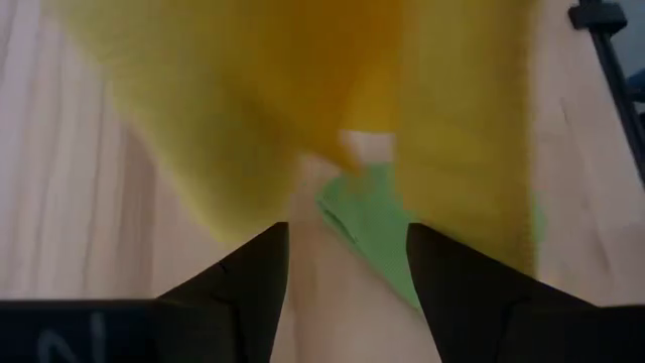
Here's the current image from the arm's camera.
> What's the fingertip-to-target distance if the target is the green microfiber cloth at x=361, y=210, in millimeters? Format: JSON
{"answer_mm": 155}
